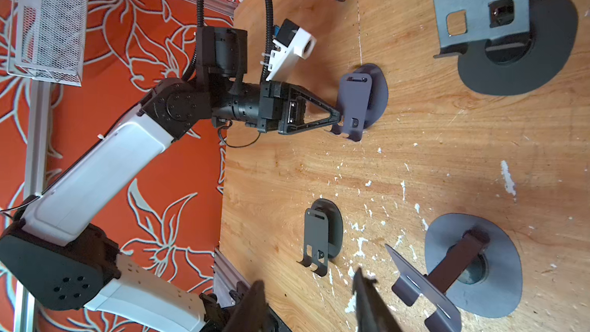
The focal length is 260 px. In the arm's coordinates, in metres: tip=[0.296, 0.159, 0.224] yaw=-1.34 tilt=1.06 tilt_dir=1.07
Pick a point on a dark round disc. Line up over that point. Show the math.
Dark round disc: at (514, 78)
Where the gripper would land: (510, 236)
Offset right in the image ≈ 0.015 m
Offset up in the image ≈ 0.126 m
Image right, in the arm's axes = (cos(yaw), sin(yaw)) = (cos(-1.34), sin(-1.34)) = (0.229, -0.973)
Image up, in the arm's axes = (-sin(yaw), cos(yaw)) = (0.973, 0.229)
Move = offset right × image right + offset up × image up = 0.015 × (0.229, -0.973) + 0.126 × (0.973, 0.229) = (0.126, 0.014) m
Target = tip + move = (0.296, 0.159) + (0.126, 0.014) = (0.422, 0.173) m
Distance to move = √(0.126² + 0.014²) = 0.127 m
Lined up to begin with (within 0.02 m)? 0.127 ≥ 0.02, so no
